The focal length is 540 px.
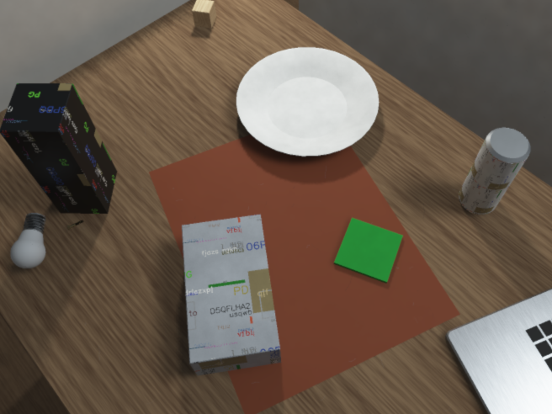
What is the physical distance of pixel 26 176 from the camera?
2.623ft

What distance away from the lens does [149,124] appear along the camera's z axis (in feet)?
2.761

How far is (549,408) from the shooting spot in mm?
606

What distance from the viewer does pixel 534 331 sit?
0.649 metres

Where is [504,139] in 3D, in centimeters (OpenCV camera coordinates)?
(27.6, -8.2, 64.4)

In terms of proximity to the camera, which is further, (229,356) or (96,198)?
(96,198)

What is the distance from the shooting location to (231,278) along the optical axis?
647 millimetres

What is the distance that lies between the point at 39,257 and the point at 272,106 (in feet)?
1.309

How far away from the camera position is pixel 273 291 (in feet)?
2.290

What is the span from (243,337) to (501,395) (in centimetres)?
30.1

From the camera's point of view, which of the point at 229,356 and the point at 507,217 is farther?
the point at 507,217

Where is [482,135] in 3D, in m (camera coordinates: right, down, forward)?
(0.407, -0.140, 1.052)

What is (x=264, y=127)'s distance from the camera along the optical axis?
819 mm

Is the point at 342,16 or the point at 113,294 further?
the point at 342,16

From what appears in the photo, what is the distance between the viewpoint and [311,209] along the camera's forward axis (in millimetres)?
757

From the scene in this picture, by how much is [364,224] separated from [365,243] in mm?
29

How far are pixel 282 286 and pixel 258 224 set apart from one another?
0.089 meters
